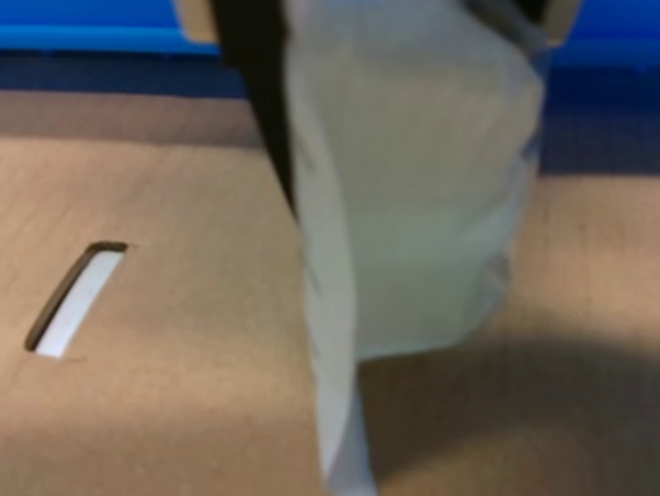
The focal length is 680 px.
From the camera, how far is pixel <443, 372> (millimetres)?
106
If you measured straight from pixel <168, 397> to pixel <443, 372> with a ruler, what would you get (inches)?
1.7
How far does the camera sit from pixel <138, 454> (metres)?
0.102
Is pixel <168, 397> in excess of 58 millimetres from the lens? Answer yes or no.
Yes.
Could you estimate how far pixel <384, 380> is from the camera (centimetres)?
10.5
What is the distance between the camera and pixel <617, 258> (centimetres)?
12.2
